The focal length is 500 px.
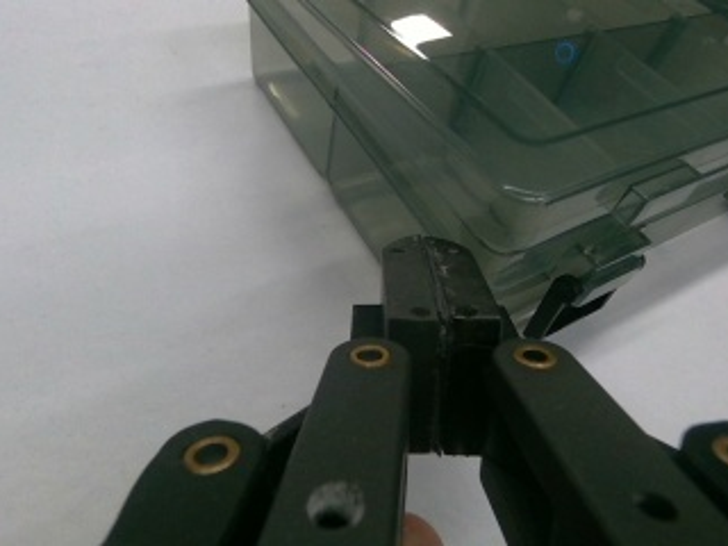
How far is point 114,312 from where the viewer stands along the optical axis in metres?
0.123

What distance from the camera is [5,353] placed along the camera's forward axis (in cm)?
11.3

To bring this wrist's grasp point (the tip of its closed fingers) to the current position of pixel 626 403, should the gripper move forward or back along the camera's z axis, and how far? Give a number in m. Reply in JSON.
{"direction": "forward", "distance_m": 0.019}

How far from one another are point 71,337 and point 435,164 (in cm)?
9.4

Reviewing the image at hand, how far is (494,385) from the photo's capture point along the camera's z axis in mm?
68

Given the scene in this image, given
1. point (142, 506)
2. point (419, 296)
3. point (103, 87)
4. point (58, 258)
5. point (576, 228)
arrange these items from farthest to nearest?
1. point (103, 87)
2. point (58, 258)
3. point (576, 228)
4. point (419, 296)
5. point (142, 506)

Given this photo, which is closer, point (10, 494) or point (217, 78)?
point (10, 494)

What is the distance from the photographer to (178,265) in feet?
0.438

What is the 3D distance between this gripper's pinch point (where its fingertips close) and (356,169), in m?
0.040

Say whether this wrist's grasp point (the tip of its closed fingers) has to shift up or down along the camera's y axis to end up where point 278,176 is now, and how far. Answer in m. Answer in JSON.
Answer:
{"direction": "up", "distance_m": 0.033}

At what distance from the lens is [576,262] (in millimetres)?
113

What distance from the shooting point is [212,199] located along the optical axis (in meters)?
0.149

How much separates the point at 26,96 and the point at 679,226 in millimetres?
218

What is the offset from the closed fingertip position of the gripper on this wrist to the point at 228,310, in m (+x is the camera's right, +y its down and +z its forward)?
(-0.046, 0.008, 0.017)

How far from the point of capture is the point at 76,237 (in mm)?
134

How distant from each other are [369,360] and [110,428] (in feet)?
0.231

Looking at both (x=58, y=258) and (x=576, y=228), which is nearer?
(x=576, y=228)

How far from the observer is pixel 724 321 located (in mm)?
153

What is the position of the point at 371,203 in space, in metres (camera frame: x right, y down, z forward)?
(0.002, -0.019, 0.132)

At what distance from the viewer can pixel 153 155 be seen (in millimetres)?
156

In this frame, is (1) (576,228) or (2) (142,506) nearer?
(2) (142,506)

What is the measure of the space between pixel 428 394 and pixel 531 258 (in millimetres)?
43

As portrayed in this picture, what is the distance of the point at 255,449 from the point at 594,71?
6.57 inches

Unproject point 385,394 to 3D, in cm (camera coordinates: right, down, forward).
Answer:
(0.3, 1.5, 6.2)

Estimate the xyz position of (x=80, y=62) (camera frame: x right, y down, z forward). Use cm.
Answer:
(-10.1, -7.5, 17.6)

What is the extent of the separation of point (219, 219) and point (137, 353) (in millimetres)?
46

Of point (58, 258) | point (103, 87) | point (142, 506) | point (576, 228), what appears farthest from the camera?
point (103, 87)
